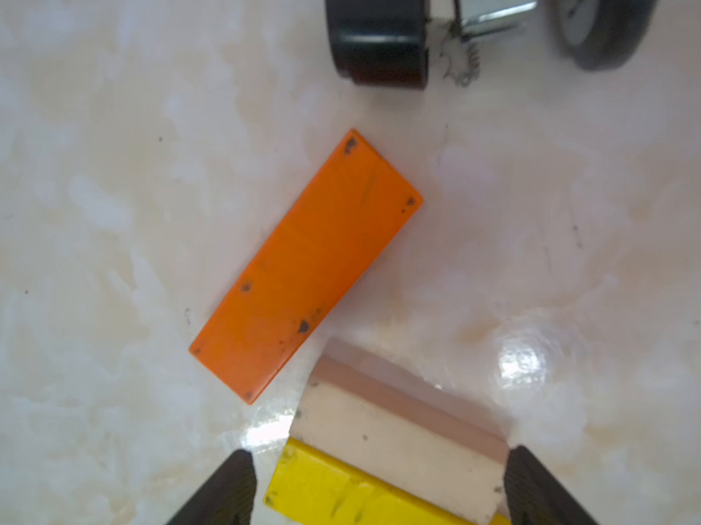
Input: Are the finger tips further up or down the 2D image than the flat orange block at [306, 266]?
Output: down
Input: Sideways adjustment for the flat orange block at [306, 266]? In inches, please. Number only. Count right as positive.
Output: -0.9
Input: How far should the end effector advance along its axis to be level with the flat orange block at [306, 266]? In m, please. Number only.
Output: 0.035
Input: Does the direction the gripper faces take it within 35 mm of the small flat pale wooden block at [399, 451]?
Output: yes
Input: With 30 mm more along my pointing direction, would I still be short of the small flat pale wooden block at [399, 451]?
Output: no
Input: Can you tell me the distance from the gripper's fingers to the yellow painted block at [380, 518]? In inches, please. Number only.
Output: 1.6
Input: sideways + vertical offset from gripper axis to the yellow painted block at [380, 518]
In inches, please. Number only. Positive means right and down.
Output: (0.1, 1.5)
